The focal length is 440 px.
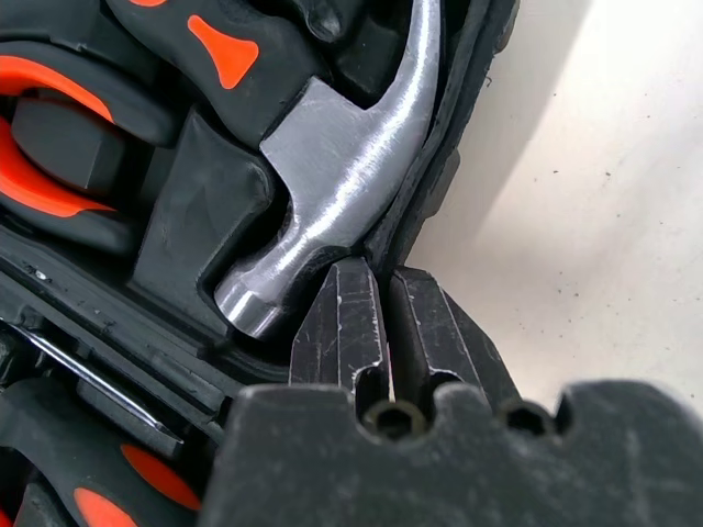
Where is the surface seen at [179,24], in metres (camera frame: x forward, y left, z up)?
(0.113, 0.044, 0.062)

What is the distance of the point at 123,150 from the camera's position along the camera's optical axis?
0.127m

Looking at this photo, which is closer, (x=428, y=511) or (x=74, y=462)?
(x=428, y=511)

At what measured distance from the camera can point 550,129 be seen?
11.6 cm

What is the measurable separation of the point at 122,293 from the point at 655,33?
154 millimetres

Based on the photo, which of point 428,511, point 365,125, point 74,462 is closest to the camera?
point 428,511

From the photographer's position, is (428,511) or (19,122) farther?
(19,122)

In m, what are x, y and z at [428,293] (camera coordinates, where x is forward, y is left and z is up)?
(0.084, -0.016, -0.006)

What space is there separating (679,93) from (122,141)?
5.86 inches

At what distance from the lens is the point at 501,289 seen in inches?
4.75

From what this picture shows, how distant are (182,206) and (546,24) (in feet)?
0.358

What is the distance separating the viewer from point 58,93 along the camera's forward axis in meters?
0.128

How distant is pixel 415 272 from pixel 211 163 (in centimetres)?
6.1

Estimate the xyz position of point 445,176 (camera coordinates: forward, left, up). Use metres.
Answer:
(0.110, -0.025, 0.021)

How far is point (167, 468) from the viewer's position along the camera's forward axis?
0.129 meters

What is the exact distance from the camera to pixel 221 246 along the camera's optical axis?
0.375 feet

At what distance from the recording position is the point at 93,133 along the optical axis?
0.124 meters

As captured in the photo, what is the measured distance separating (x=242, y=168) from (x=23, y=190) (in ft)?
0.227

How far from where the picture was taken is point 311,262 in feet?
0.353

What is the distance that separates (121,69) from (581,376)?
0.156m

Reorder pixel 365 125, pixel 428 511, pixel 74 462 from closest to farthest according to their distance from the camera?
pixel 428 511, pixel 365 125, pixel 74 462

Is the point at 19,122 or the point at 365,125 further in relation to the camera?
the point at 19,122

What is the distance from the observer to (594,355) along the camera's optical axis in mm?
116
